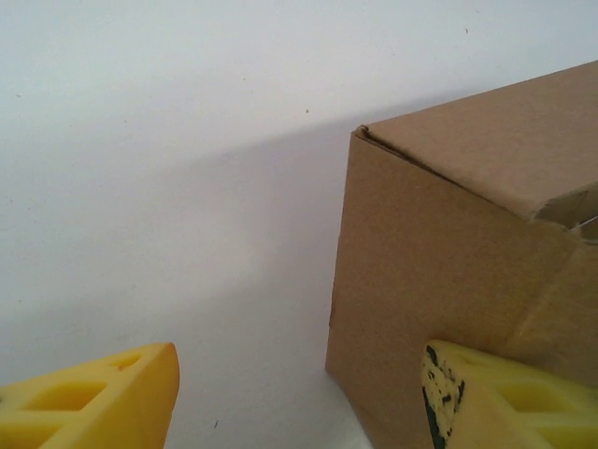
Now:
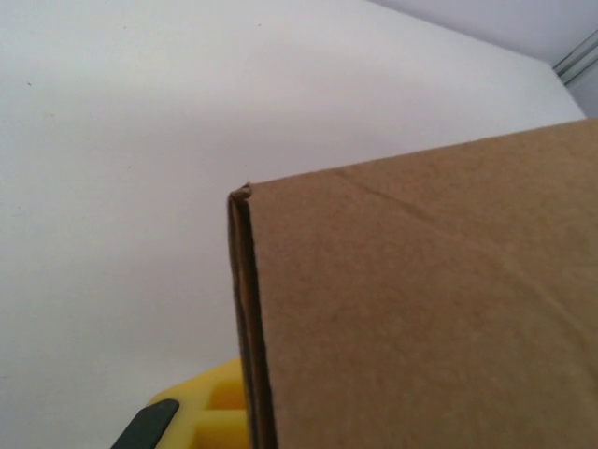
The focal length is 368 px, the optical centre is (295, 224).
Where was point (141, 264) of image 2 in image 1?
[177, 212]
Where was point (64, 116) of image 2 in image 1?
[24, 92]
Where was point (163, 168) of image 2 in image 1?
[156, 110]
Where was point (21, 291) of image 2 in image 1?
[66, 279]
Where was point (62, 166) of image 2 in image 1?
[47, 143]
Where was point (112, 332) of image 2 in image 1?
[179, 287]
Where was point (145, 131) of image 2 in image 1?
[118, 80]
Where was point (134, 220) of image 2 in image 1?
[149, 171]
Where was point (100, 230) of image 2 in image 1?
[119, 193]
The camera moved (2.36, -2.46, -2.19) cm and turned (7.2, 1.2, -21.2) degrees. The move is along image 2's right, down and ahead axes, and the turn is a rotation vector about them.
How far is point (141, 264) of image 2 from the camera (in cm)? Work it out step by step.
Same point in image 1: (177, 212)
Lens distortion: small
Without the rotation = (177, 212) rotated by (-7.2, -1.2, 21.2) degrees = (173, 214)
Disparity in y = 214 - 264 = -50 px
Pixels from centre = 214 - 224 = -10 px
Depth = (focal length * move down - pixels from centre * move ahead) / disparity = (368 * (-2.46) - (-10) * (-2.19)) / (-50) = (-905.28 - 21.9) / (-50) = -927.18 / (-50) = 18.5 cm
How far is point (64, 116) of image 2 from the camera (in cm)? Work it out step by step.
Same point in image 1: (24, 92)
Lens distortion: small
Without the rotation = (24, 92) rotated by (-7.2, -1.2, 21.2) degrees = (82, 54)
Disparity in y = 54 - 116 = -62 px
Pixels from centre = 54 - 224 = -170 px
Depth = (focal length * move down - pixels from centre * move ahead) / disparity = (368 * (-2.46) - (-170) * (-2.19)) / (-62) = (-905.28 - 372.3) / (-62) = -1277.58 / (-62) = 20.6 cm
